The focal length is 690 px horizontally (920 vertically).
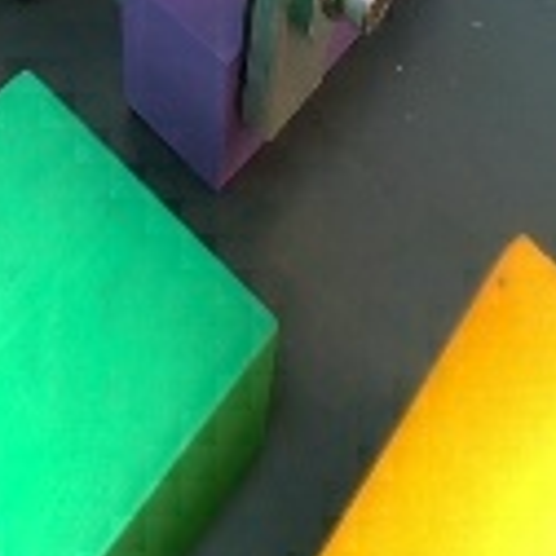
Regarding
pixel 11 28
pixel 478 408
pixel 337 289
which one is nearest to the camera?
pixel 478 408

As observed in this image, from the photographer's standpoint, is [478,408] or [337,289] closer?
[478,408]

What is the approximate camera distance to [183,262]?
0.11 metres

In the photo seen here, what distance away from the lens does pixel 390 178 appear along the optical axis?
0.16 metres

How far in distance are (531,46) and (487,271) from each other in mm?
57

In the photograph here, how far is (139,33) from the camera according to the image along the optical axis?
0.15 metres

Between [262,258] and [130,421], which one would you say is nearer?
[130,421]

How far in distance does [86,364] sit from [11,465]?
0.57 inches

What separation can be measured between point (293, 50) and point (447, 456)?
6.8cm

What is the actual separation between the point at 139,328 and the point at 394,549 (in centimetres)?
4.1

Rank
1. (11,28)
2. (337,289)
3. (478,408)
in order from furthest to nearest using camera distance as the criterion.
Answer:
(11,28)
(337,289)
(478,408)

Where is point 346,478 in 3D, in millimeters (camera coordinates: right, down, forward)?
(11, 26, 127)

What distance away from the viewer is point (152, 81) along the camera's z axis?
6.13 inches

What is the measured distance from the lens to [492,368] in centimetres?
9.5

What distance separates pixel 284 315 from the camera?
0.14m

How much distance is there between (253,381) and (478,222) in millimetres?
70

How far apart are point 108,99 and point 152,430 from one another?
0.08 m

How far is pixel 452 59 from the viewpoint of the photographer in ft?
0.58

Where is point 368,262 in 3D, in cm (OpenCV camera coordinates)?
(1.8, -0.3, 14.7)

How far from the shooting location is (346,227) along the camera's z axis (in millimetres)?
150

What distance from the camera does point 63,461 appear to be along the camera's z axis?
9.1cm

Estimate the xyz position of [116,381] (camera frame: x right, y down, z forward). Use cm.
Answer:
(-2.3, 1.1, 9.6)
